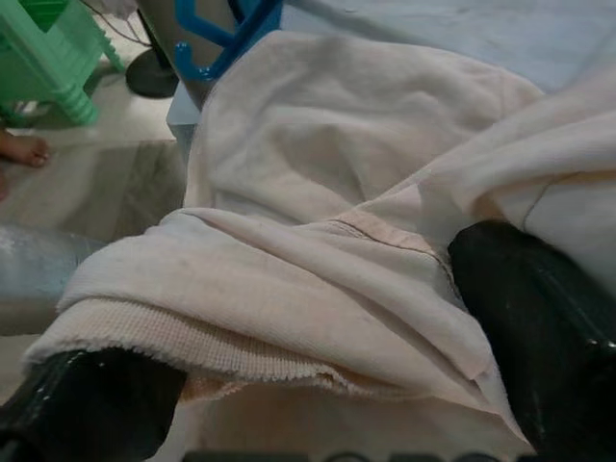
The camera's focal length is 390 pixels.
- Depth-wise, the point at column 371, row 372 or the point at column 364, row 210: which comes first?
1) the point at column 364, row 210
2) the point at column 371, row 372
- 2
- Depth-wise, the point at column 526, row 397 or the point at column 443, row 185: which comes first?
1) the point at column 443, row 185
2) the point at column 526, row 397
- 2
- Depth-wise, the point at column 508, row 411 or the point at column 403, row 213: which comes first?
1) the point at column 508, row 411
2) the point at column 403, row 213
- 1
- Need depth of the point at column 479, row 393 from the camera.
1) 0.048 metres
2) 0.074 metres
3) 0.114 metres
- 2
